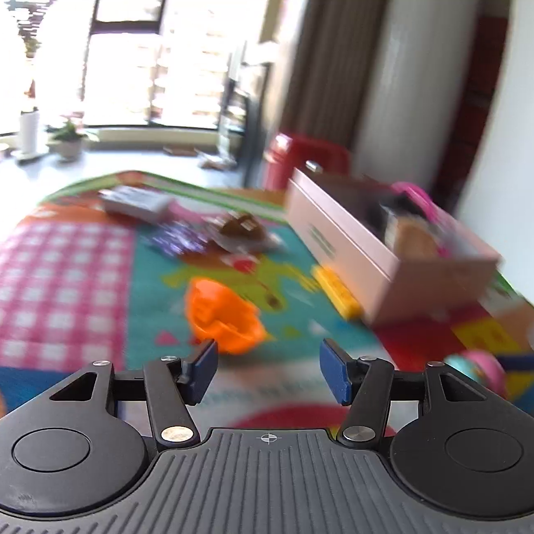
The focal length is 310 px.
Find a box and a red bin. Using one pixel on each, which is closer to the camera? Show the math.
Box: pixel (394, 289), depth ≈ 22.5 cm
Red bin: pixel (288, 153), depth ≈ 86.6 cm
Compare the depths: 22.5 < 86.6
Closer: box
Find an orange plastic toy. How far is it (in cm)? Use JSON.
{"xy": [217, 313], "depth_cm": 17.3}
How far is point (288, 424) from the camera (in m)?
0.161
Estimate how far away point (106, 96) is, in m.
2.250
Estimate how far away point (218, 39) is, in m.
2.227
